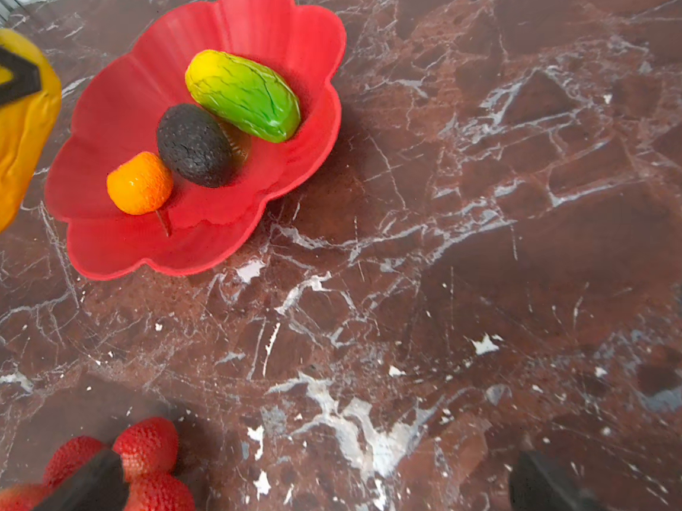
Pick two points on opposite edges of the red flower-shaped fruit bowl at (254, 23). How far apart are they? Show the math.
Physical size ≈ 24.7 cm
Edges: (70, 259), (321, 8)
Size in the image = √((321 - 70)² + (259 - 8)²) = 355 px
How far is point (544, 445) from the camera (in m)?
0.191
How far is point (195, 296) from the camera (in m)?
0.293
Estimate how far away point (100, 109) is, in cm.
35.8
